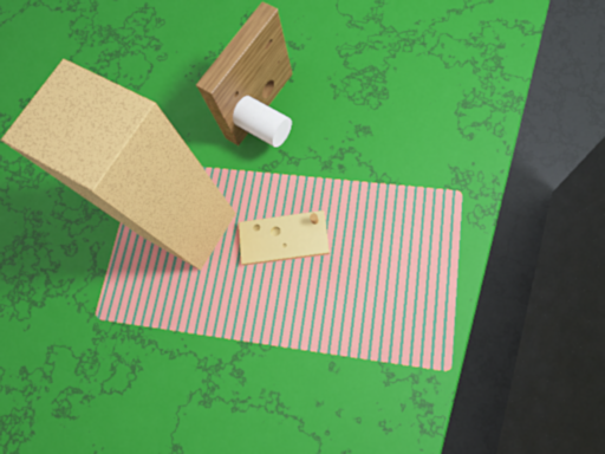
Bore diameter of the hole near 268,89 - 1.0 inches
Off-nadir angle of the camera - 19°
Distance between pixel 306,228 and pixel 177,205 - 6.6 inches
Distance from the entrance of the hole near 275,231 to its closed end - 0.3 inches
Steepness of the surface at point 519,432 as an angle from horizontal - 90°
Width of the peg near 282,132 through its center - 1.4 inches
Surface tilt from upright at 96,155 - 90°
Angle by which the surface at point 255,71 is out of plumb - 0°
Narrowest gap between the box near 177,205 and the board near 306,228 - 0.5 inches
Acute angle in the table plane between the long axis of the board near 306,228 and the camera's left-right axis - 6°
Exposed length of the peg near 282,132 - 2.3 inches
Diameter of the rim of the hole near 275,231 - 0.5 inches
